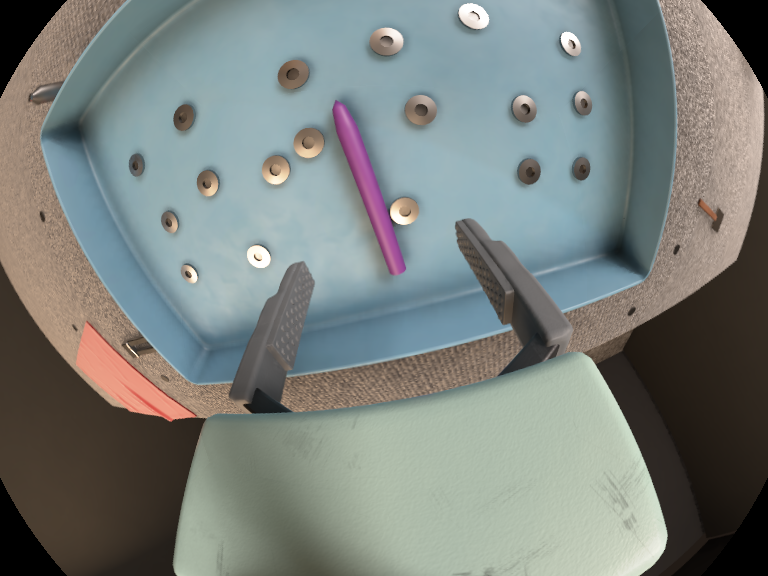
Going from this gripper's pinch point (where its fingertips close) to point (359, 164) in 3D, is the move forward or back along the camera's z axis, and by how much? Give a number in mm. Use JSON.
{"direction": "forward", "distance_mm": 38}

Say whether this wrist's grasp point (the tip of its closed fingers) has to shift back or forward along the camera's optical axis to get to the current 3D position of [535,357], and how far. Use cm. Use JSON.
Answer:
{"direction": "back", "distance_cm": 7.7}

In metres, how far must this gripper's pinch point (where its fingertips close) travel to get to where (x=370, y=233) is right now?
0.09

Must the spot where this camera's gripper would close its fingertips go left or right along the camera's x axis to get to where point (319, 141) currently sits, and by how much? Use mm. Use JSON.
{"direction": "left", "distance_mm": 47}

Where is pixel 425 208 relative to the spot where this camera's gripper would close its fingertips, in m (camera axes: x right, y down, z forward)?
(0.037, -0.049, 0.077)

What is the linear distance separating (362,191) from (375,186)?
0.034 ft

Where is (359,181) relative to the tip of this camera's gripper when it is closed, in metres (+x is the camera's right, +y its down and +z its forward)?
(-0.017, -0.061, 0.046)

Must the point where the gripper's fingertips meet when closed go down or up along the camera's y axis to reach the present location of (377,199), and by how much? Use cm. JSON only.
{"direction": "up", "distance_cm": 4.9}

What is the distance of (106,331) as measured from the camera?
11.79 inches

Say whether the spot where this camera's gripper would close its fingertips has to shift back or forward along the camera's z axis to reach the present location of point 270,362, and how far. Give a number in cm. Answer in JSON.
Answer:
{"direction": "back", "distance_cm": 4.8}

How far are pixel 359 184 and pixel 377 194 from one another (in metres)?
0.02

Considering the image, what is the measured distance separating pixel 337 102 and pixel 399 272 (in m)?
0.15

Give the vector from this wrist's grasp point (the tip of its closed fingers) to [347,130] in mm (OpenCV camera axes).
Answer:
(-24, -91, 22)

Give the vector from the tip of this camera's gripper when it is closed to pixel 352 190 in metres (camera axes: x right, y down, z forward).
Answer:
(-0.024, -0.061, 0.065)

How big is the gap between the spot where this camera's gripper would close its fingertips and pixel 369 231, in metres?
0.09

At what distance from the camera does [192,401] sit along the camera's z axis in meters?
0.43

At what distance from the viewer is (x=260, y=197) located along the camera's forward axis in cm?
19.4

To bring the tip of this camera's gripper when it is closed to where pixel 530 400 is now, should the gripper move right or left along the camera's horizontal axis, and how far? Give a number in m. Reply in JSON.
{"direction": "right", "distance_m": 0.025}

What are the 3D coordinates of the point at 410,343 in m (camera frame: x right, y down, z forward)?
(0.025, 0.052, 0.236)

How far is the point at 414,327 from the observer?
25.0cm
